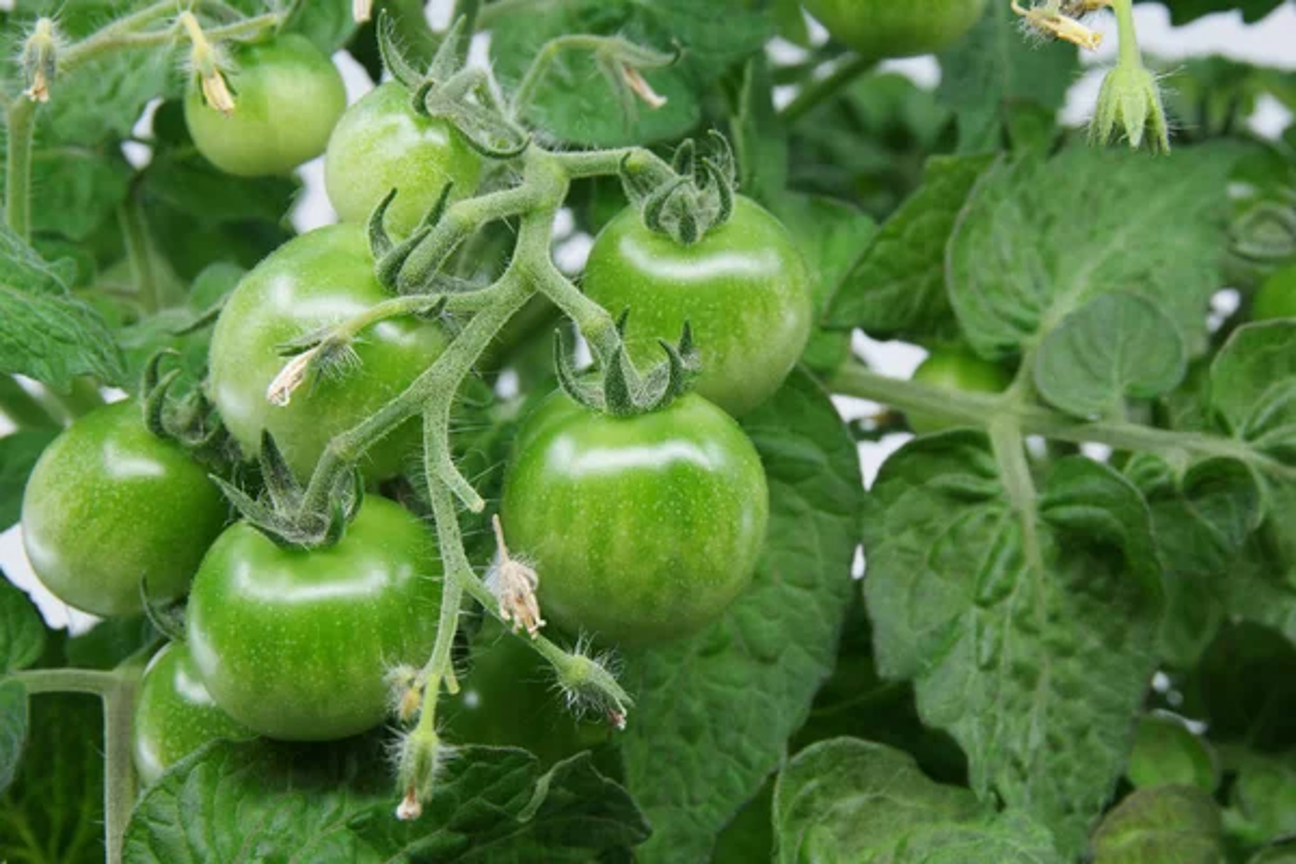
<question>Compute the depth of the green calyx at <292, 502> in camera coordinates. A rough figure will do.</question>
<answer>Around 16 inches.</answer>
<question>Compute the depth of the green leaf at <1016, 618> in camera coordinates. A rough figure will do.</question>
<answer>Around 20 inches.</answer>
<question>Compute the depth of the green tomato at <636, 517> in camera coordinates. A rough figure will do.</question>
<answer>Around 16 inches.</answer>
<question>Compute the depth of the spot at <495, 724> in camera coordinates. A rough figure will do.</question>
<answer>Around 19 inches.</answer>
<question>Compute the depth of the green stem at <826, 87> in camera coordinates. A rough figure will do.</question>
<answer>Around 24 inches.</answer>
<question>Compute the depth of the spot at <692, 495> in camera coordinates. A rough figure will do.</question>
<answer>Around 16 inches.</answer>
